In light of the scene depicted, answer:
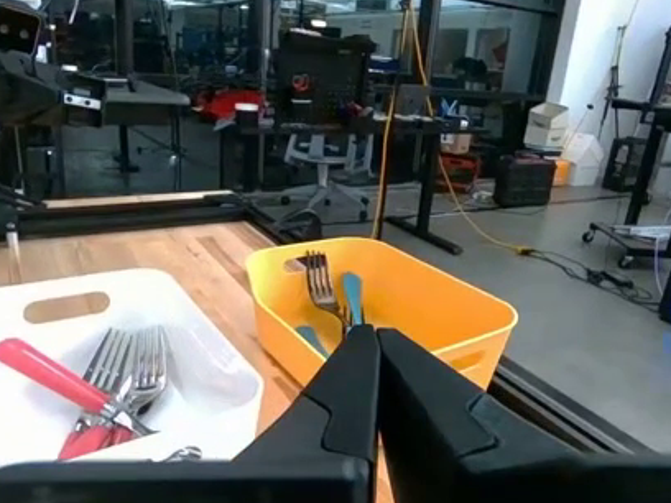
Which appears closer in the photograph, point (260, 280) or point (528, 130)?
point (260, 280)

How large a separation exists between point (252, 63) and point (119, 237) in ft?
10.661

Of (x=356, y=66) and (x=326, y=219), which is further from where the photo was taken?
(x=326, y=219)

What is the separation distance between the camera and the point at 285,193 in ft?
12.556

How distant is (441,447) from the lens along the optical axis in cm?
6.3

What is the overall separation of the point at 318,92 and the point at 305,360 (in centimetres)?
222.0

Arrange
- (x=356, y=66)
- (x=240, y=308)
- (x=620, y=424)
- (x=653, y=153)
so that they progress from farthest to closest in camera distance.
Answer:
1. (x=653, y=153)
2. (x=356, y=66)
3. (x=620, y=424)
4. (x=240, y=308)

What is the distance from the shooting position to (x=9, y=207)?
2.231 ft

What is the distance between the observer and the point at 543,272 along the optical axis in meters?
3.202

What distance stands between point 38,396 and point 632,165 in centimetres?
605.8

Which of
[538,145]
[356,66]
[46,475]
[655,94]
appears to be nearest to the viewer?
[46,475]

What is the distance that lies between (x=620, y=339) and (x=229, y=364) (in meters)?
2.593

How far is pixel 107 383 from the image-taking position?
37.1cm

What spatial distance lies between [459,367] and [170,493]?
0.335 meters

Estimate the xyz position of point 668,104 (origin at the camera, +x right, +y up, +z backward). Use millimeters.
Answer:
(1947, 860, -3121)

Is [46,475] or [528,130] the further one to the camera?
[528,130]

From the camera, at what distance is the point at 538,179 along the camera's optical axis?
15.035 ft

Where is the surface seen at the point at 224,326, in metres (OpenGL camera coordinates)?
(-0.105, -0.071, -0.503)

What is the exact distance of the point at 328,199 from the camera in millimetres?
3807

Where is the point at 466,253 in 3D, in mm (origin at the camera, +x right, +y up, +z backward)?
(832, -17, -3409)

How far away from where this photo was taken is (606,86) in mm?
5338

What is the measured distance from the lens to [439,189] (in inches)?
181.12

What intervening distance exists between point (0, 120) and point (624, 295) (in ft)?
10.335
